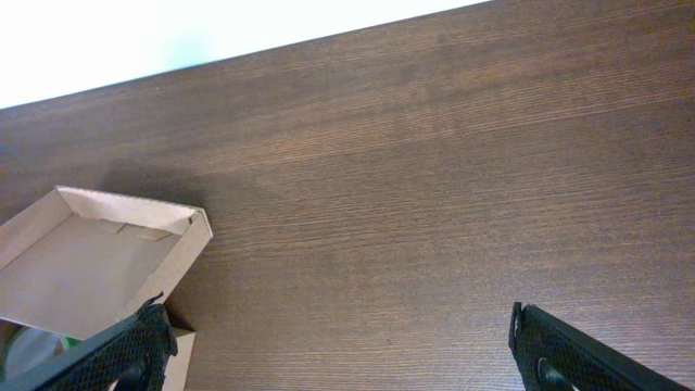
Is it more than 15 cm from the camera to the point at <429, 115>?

Yes

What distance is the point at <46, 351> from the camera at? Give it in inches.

The depth is 14.7 in.

